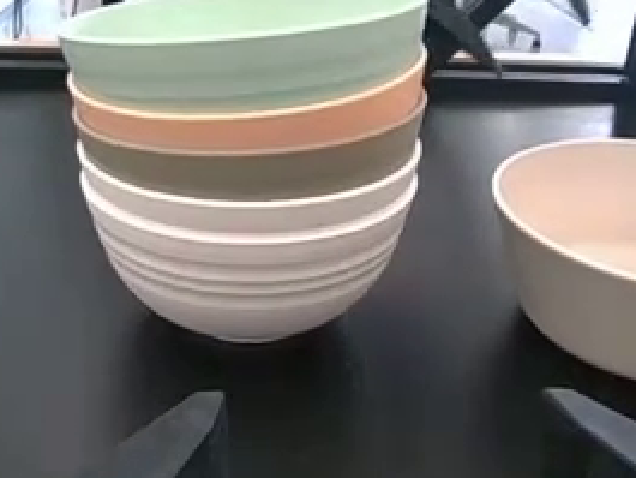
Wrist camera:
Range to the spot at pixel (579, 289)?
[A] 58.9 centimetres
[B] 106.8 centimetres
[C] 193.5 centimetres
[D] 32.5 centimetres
D
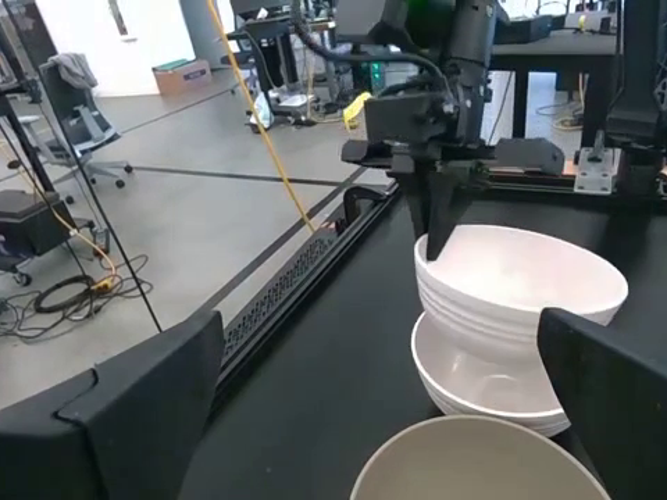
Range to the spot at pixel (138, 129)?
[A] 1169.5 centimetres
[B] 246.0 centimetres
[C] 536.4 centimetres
C
